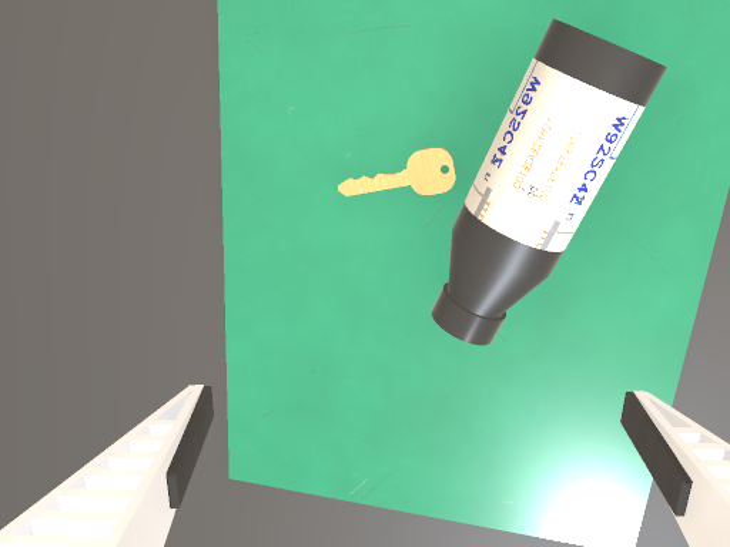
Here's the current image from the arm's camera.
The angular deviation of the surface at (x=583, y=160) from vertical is 66°.
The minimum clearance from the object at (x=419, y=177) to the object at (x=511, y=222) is 13 mm.
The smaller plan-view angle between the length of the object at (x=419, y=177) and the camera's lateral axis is 13°.
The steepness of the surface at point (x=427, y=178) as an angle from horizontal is 0°.
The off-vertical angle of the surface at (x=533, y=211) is 86°.
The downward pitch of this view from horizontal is 66°.
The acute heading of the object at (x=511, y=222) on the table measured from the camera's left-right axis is 68°.
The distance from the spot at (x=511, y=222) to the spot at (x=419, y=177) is 59 mm.
